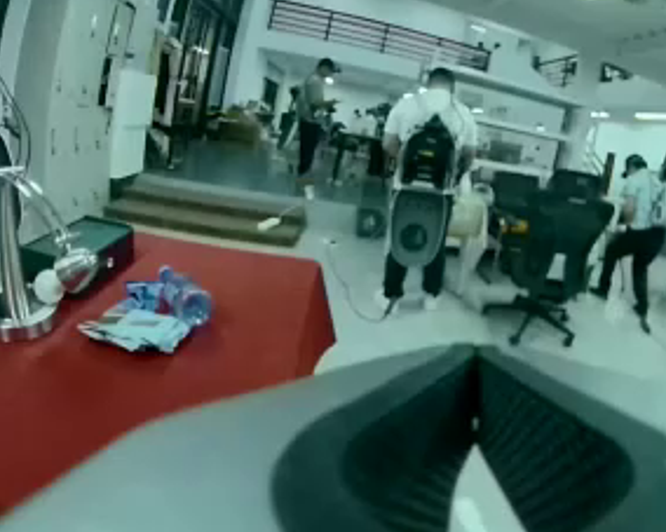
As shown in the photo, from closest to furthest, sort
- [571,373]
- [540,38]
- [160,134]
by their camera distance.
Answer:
[571,373] < [540,38] < [160,134]

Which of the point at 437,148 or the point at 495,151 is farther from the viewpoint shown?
the point at 495,151

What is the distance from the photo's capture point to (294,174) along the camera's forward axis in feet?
15.084

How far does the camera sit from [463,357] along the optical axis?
104 millimetres

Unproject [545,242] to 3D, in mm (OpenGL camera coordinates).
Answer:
(1181, 90, -1768)

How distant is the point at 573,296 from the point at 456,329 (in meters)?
0.760

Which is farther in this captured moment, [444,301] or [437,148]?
[444,301]

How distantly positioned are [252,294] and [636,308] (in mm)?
3047

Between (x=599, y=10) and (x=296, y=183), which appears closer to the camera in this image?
(x=599, y=10)

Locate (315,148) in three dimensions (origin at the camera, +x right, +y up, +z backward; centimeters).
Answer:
(-26.5, 141.4, -432.5)

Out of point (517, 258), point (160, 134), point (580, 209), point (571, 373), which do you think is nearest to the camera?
point (571, 373)

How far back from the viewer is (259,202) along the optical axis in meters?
3.541

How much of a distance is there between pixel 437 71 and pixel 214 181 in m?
2.724

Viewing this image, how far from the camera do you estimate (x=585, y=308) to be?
2.411m

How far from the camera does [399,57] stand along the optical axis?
175.30 inches

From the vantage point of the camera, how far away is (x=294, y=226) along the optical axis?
11.219ft

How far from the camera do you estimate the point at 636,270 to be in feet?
7.160

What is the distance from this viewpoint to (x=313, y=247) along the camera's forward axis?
10.724 feet

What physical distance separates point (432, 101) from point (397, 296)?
1220 mm

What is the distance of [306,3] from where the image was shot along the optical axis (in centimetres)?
449.0

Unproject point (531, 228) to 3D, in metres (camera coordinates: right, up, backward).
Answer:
(1.124, 0.181, -1.822)

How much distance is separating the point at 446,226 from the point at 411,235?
0.669 feet

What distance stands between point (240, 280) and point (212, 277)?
2.53 inches
